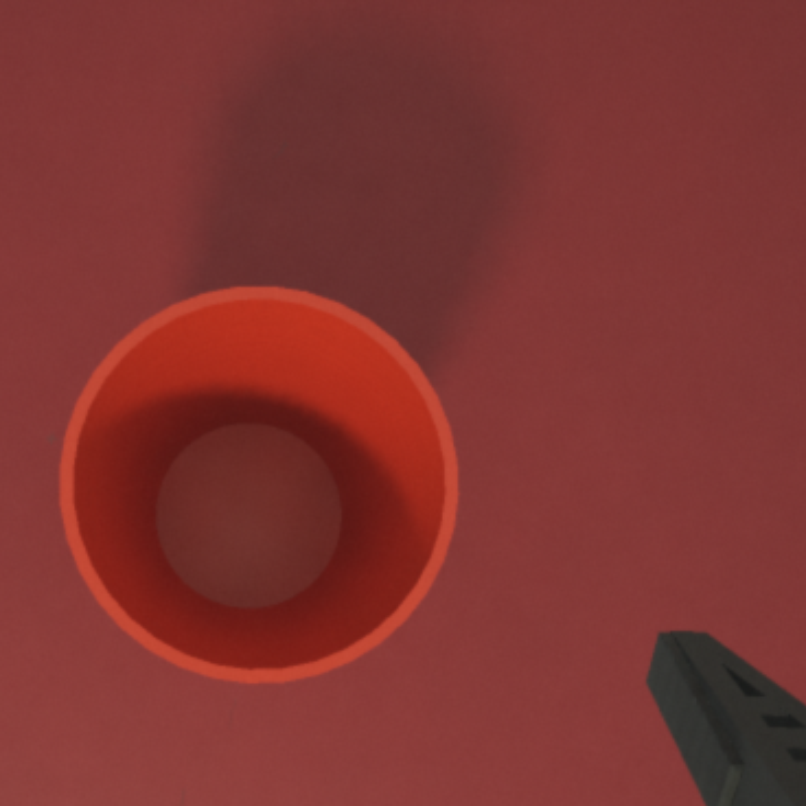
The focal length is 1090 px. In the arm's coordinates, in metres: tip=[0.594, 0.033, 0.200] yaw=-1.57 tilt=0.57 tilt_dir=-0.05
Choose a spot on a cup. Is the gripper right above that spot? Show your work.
Cup: pixel (259, 485)
Where the gripper would land: (229, 617)
Error right in the picture ~ 0.008 m
Error up in the picture ~ 0.041 m
Picture right, in the arm's axes = (cos(yaw), sin(yaw)) = (cos(-1.57), sin(-1.57)) = (0.001, -1.000)
Picture up, in the arm's axes = (-sin(yaw), cos(yaw)) = (1.000, 0.001)
Move = error right * picture right + error up * picture up = 0.008 * (0.001, -1.000) + 0.041 * (1.000, 0.001) = (0.041, -0.008) m
Target = tip + move = (0.594, 0.033) + (0.041, -0.008) = (0.635, 0.025) m
Distance to move = sqrt(0.041**2 + (-0.008)**2) = 0.042 m
Lined up (within 0.02 m)? 0.042 >= 0.02, so no
